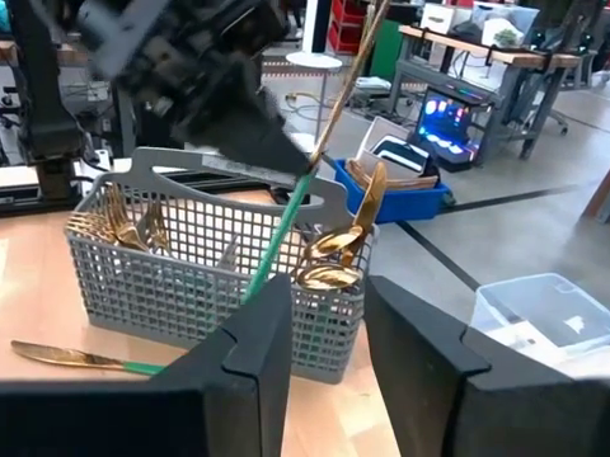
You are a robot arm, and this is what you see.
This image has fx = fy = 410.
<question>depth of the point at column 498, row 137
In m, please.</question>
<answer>Around 3.23m.</answer>
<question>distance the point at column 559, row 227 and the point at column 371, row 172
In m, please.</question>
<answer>Around 1.28m.</answer>
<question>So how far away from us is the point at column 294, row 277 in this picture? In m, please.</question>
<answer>Around 0.43m.</answer>
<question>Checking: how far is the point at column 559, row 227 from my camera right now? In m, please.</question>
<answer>Around 2.62m.</answer>
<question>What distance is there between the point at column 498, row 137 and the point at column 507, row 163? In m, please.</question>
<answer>Around 0.31m.</answer>
